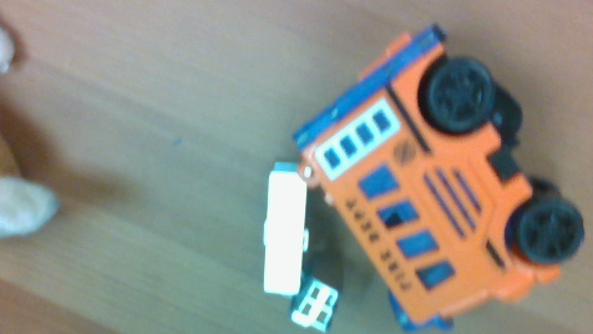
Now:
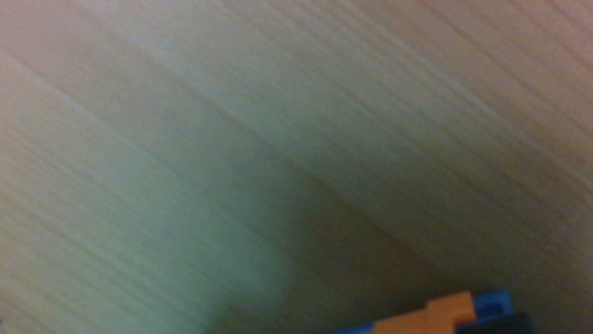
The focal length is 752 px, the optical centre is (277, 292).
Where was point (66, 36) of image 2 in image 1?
out of view
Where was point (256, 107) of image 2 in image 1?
out of view
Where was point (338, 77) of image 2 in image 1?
out of view
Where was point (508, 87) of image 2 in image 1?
out of view
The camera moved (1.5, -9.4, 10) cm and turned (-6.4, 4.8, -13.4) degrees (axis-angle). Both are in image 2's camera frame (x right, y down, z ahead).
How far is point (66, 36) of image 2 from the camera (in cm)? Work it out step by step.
In image 1: out of view, so can't triangulate
Depth ~ 12.8 cm
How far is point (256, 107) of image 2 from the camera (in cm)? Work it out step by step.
In image 1: out of view, so can't triangulate
Depth ~ 12.7 cm
